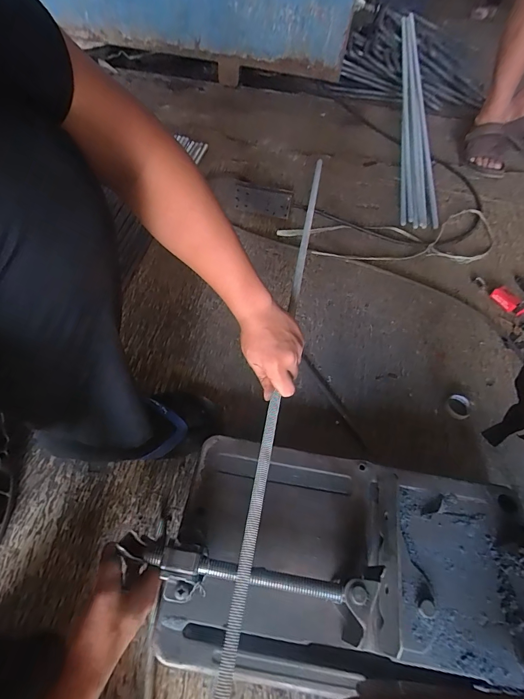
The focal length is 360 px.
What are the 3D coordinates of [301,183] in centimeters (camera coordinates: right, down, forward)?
(10.5, -44.1, 95.7)

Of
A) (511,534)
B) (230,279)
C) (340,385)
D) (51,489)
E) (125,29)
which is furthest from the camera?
(125,29)

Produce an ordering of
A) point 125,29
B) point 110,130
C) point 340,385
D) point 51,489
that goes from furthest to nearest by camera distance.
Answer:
point 125,29, point 340,385, point 51,489, point 110,130

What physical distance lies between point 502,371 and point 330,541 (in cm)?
47.1

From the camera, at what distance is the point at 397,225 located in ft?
2.792

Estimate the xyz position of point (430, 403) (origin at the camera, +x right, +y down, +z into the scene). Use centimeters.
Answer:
(29.4, 9.5, 62.9)

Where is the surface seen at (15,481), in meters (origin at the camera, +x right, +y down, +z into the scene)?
(-0.358, 0.191, 0.521)

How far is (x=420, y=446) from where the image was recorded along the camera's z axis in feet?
1.939

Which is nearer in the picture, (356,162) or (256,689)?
(256,689)

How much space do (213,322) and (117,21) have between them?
1234 millimetres

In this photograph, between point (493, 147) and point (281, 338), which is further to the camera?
point (493, 147)

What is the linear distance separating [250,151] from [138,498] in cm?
93.6

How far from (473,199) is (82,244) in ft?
3.271

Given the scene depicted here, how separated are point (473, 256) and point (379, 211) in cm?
23.7

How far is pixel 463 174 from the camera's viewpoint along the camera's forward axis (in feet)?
3.174

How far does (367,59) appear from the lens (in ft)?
3.632

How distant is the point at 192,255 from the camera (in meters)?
0.379

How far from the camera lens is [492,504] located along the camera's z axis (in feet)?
1.566

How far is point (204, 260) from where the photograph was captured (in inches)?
15.04

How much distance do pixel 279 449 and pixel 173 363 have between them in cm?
26.2

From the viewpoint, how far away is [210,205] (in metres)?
0.345

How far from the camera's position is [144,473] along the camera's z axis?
1.769 ft
